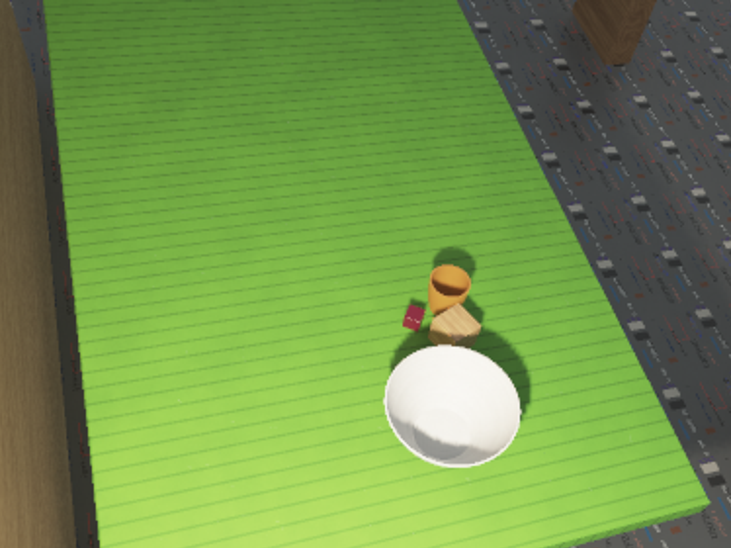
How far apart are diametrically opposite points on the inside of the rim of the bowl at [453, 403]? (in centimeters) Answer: 13.2 cm.
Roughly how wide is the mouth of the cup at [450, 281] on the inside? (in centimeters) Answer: 4.3 cm.
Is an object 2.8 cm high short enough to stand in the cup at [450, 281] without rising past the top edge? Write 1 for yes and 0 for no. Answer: 1
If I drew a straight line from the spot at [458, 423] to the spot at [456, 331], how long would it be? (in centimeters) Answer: 10.1 cm.
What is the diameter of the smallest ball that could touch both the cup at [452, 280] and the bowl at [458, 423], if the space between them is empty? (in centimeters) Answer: 8.0 cm.
